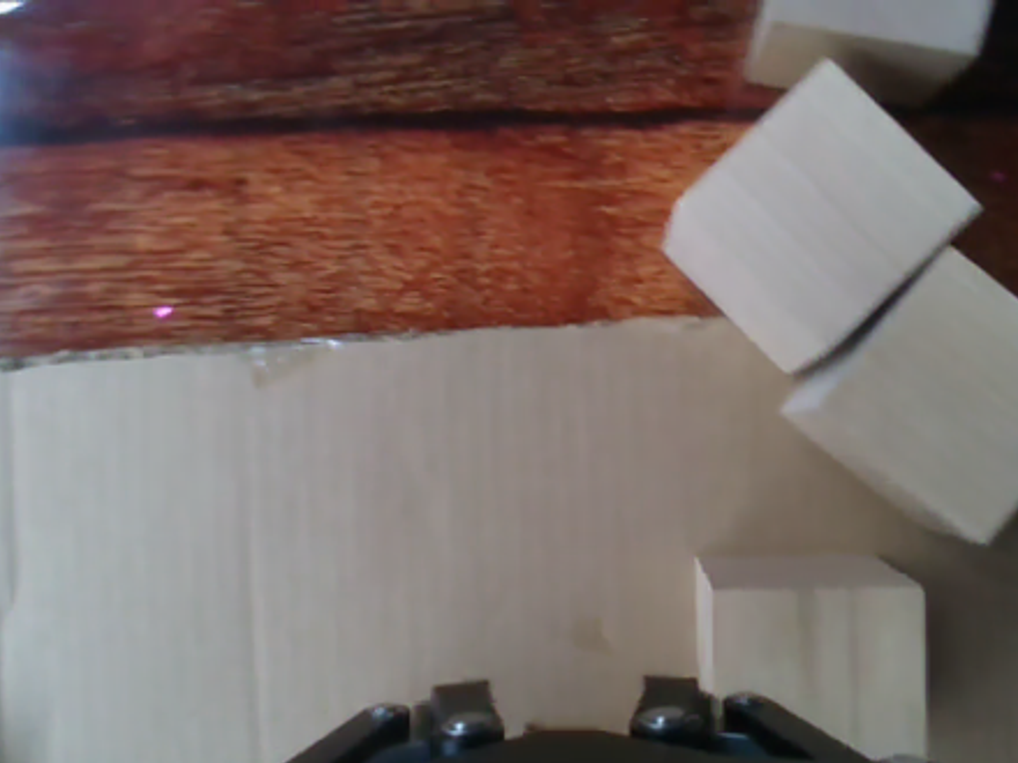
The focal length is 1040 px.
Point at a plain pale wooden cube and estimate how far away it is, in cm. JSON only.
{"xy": [905, 45], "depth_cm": 29.7}
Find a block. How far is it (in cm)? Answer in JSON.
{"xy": [952, 408], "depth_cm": 29.0}
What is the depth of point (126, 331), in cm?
35.9
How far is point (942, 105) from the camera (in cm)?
35.5
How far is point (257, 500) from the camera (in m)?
0.352
